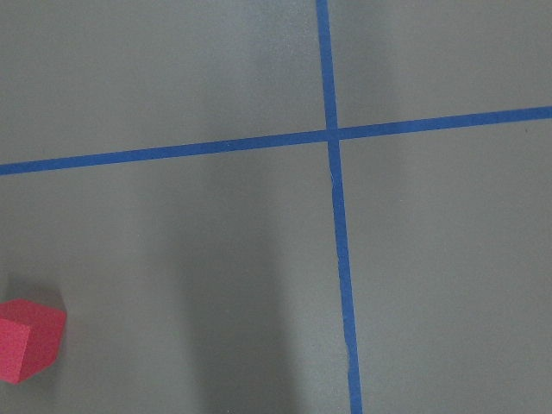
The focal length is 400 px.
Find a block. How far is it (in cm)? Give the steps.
Position in the image: (31, 327)
Edge pixels: (33, 302), (33, 374)
Size in pixels = 374 − 302 = 72 px
Physical size ≈ 6.4 cm
Depth = focal length × physical size / size in pixels = 400 × 6.4 / 72 = 35.6 cm
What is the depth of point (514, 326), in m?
0.34
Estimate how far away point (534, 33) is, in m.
0.34
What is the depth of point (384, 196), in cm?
34.7
